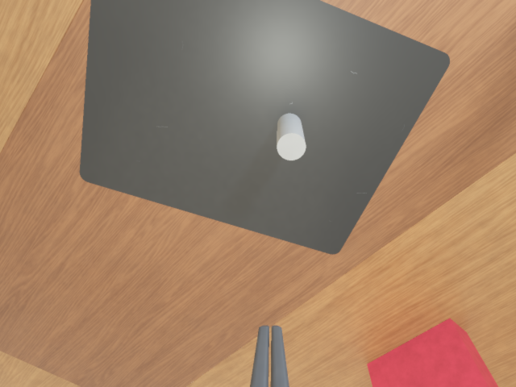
1. Which of the cylinder and the spot at pixel (157, 54) has the smaller distance to the fingertips? Format: JSON
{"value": "cylinder"}
2. The spot at pixel (164, 24) sideways from the fingers: how far in cm? Format: JSON Use signs: + is right.
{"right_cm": -12.1}
3. Tell me how much farther the gripper must advance to line up with the spot at pixel (149, 178). [cm] Format: JSON
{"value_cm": 32.5}
